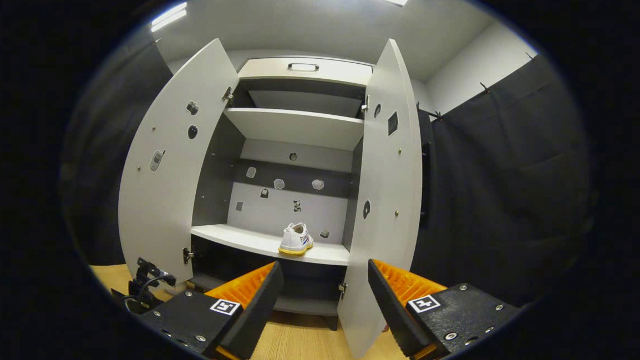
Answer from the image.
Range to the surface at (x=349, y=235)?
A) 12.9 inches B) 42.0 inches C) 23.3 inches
C) 23.3 inches

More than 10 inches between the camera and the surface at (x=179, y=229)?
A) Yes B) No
A) Yes

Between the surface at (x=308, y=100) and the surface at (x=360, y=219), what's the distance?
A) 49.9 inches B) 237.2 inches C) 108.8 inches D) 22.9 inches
D) 22.9 inches

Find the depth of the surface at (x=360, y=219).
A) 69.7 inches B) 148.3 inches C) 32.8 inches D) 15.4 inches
D) 15.4 inches

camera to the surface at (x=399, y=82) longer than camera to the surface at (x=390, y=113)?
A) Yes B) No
B) No

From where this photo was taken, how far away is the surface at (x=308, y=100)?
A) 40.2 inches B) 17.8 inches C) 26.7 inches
C) 26.7 inches

